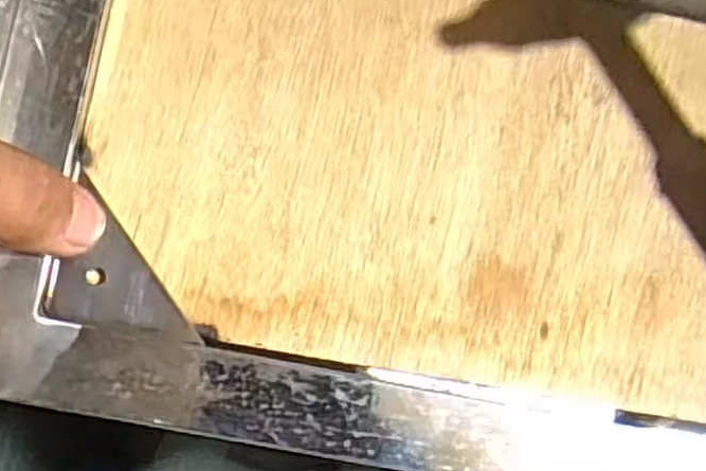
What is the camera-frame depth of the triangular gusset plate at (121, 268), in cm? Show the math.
Edge pixels: (80, 173), (199, 342)
Physical size across the line of sight ≈ 6.1 cm
Apparent size = sqrt((199 - 80)^2 + (342 - 173)^2) = 207 px
Focal length ≈ 830 px
Distance = focal length * physical size / apparent size = 830 * 6.1 / 207 = 24.5 cm
